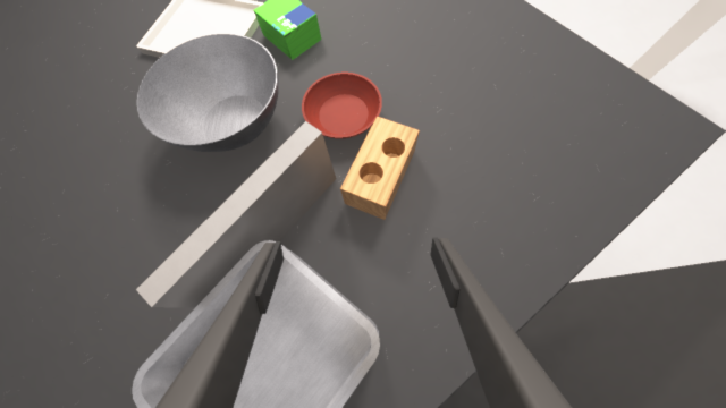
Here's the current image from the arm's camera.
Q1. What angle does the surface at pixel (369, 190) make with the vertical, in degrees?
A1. 90

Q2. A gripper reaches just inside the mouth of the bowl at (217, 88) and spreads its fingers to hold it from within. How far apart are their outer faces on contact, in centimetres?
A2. 16.4

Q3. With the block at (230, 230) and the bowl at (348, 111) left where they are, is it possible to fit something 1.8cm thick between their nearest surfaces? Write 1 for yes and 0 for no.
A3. 1

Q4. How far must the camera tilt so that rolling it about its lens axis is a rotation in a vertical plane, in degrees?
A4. 69

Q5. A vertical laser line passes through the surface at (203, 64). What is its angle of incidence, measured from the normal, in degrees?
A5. 63

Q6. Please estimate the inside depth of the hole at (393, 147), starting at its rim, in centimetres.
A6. 3.6

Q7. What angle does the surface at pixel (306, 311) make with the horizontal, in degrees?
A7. 0

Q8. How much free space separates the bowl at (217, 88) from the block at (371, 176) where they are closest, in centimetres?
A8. 11.5

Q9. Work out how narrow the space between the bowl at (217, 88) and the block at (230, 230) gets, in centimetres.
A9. 6.8

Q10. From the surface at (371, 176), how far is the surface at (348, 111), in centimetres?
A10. 11.0

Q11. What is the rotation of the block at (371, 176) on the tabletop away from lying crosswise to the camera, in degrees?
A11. 66

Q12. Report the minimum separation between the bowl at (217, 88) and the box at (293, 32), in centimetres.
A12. 5.4

